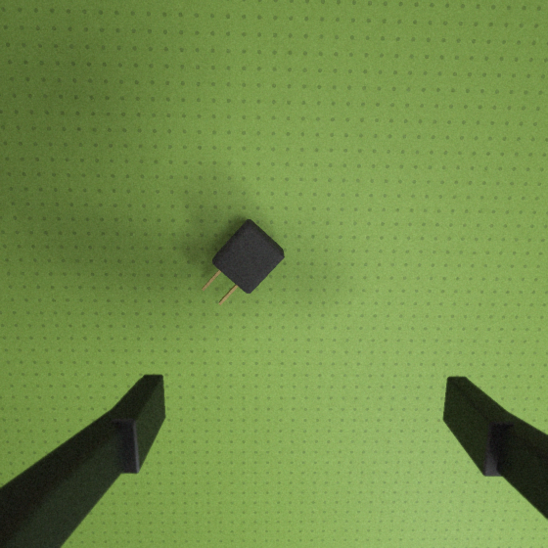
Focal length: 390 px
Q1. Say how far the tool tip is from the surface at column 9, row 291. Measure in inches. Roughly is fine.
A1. 8 in

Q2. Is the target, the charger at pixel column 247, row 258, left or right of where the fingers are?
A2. left

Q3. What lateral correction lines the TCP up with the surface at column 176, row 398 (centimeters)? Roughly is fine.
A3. 7 cm to the left

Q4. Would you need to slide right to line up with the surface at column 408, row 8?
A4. yes

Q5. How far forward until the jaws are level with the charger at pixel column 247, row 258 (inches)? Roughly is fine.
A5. 3 in

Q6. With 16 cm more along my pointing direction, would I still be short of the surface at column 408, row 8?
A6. no

